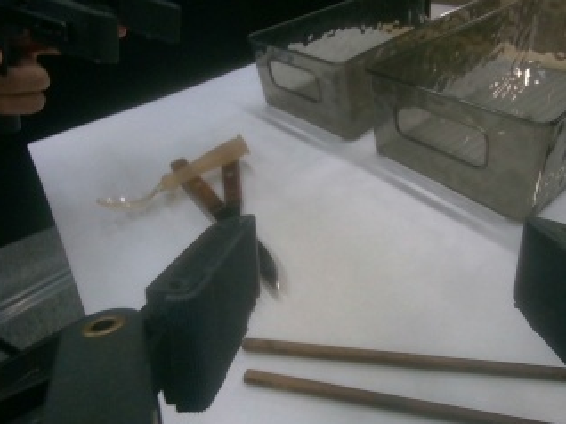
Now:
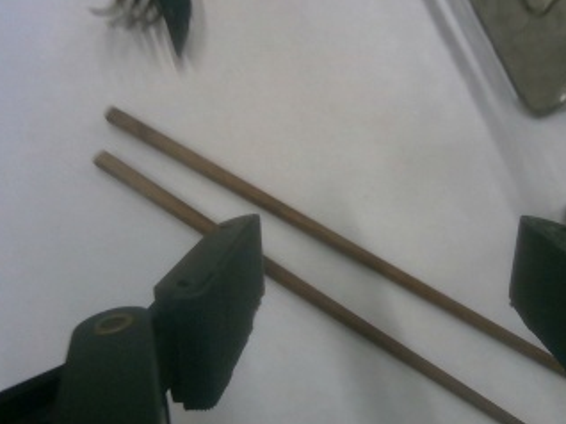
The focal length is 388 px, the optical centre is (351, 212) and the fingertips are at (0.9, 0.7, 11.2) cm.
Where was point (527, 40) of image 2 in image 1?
[489, 183]
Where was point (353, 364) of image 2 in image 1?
out of view
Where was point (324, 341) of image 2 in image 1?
out of view
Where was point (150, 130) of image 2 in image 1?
[274, 342]
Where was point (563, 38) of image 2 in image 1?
[507, 172]
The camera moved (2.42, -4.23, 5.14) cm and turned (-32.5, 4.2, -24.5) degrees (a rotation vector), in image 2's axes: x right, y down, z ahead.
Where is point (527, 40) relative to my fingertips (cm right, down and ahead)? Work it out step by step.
Same point in image 1: (489, 183)
Lens distortion: small
Without the rotation = (489, 183) rotated by (32.5, -4.2, 24.5) degrees = (531, 7)
Disparity in y = 7 - 40 = -33 px
Pixels from centre = 7 - 212 = -205 px
Depth = (focal length * move down - pixels from centre * move ahead) / disparity = (388 * (-4.23) - (-205) * 5.14) / (-33) = (-1641.24 - (-1053.7)) / (-33) = -587.54 / (-33) = 17.8 cm
Right of the camera = (x - centre x) * depth / focal length = (527 - 351) * 17.8 / 388 = 8.1 cm
Down from the camera = (y - centre y) * depth / focal length = (40 - 212) * 17.8 / 388 = -7.9 cm
From the fingertips = (right, down, depth) - fingertips = (8.1, -7.9, 17.8) - (0.9, 0.7, 11.2) = (7.2, -8.6, 6.6) cm
If I closed now, would that point be between the fingertips? no
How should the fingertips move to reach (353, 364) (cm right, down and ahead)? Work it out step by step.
Same point in image 1: out of view, so can't triangulate
Estimated depth ≈ 15.1 cm
Right of the camera = (x - centre x) * depth / focal length = (353 - 351) * 15.1 / 388 = 0.1 cm
Down from the camera = (y - centre y) * depth / focal length = (364 - 212) * 15.1 / 388 = 5.9 cm
From the fingertips = (right, down, depth) - fingertips = (0.1, 5.9, 15.1) - (0.9, 0.7, 11.2) = (-0.8, 5.2, 3.9) cm
If I closed now, would that point be between the fingertips? no
